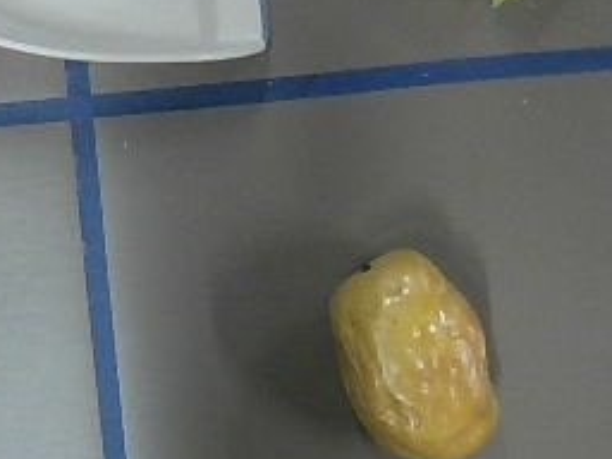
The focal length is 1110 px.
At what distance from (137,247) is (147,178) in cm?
3.1

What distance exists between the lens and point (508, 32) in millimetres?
507

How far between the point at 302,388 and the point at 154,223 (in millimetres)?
98

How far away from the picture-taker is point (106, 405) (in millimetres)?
476

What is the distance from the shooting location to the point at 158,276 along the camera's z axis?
0.48 m

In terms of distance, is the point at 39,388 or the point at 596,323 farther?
the point at 596,323

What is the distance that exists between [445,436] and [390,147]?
0.440 feet

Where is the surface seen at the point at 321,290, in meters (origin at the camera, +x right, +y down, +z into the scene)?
(0.007, 0.027, 0.493)

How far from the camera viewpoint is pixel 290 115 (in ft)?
1.61

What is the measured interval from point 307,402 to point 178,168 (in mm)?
119

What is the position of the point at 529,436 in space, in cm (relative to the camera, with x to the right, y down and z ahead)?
(10.0, 9.3, 50.6)

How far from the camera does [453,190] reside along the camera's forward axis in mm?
503

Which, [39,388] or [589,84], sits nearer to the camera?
[39,388]

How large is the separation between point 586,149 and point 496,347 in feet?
0.32

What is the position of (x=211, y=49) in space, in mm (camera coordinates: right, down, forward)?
(-40, -75, 467)

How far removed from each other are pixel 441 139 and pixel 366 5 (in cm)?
6.7

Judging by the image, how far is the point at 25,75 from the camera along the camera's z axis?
47.2cm

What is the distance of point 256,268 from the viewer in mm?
489

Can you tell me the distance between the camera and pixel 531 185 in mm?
508

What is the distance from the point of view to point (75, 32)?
456 millimetres
